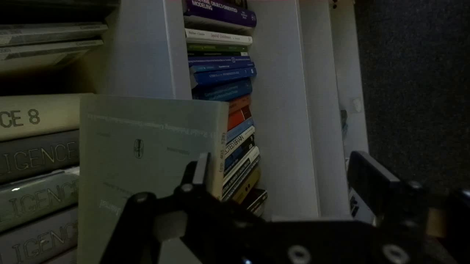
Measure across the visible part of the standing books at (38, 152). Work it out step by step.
True size ≈ 3.7 cm
Endpoints: (35, 136), (42, 172)
Apparent size = sqrt((42 - 35)^2 + (172 - 136)^2) = 37 px
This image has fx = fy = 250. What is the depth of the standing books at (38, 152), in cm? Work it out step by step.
Distance from the camera = focal length * true size / apparent size = 250 * 3.7 / 37 = 25.0 cm
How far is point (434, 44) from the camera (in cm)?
106.6
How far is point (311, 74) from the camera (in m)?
0.880
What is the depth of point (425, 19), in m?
1.077
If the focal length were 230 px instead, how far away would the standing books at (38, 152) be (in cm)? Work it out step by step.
Distance from the camera = focal length * true size / apparent size = 230 * 3.7 / 37 = 23.0 cm
